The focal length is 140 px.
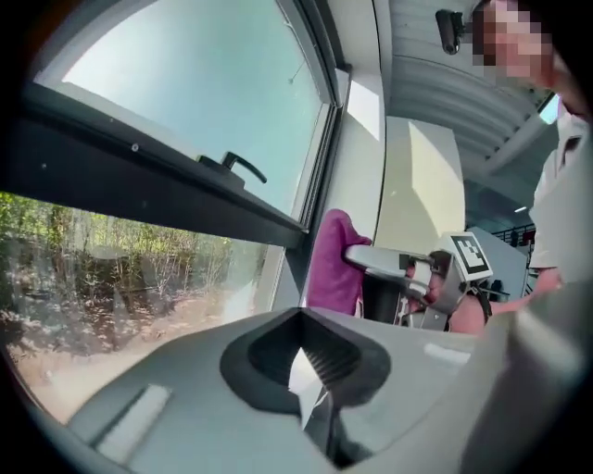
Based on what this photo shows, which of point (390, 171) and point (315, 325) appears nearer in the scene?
point (315, 325)

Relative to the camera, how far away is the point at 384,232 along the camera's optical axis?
0.62 m

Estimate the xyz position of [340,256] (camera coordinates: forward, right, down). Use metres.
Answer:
(0.166, 0.052, 0.020)

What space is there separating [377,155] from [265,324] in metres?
0.95

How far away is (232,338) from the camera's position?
0.06 meters

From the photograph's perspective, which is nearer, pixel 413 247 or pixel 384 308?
pixel 384 308

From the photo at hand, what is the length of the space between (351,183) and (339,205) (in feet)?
0.47

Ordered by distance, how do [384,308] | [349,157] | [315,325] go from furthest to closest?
[349,157] → [384,308] → [315,325]

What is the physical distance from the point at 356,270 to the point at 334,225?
0.206ft

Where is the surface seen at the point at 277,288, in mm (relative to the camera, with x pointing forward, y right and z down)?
(657, -98, 233)

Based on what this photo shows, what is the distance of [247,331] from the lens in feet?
0.22

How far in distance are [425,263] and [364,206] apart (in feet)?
2.05

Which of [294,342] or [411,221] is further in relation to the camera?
[411,221]

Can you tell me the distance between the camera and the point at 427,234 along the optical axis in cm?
53.0

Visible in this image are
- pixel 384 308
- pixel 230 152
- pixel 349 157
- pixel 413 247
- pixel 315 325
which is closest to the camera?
pixel 315 325

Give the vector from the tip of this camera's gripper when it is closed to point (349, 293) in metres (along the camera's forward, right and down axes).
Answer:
(0.044, 0.054, 0.009)

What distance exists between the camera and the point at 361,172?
70.2 centimetres

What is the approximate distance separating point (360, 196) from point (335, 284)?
670 millimetres

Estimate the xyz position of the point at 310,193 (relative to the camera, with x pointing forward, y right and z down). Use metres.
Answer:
(0.664, 0.065, -0.230)

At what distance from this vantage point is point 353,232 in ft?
0.57

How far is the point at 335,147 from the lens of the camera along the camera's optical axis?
701 mm

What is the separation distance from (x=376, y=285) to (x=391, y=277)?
24mm

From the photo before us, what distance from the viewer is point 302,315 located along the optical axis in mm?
97

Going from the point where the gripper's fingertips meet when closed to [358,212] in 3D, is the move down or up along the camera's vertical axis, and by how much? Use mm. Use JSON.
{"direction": "up", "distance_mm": 200}

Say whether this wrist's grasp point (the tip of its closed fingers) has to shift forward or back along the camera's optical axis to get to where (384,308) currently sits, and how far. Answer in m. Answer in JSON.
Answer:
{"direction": "forward", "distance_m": 0.035}

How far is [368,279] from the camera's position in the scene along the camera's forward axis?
0.16m

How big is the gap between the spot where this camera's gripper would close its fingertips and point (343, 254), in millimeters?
82
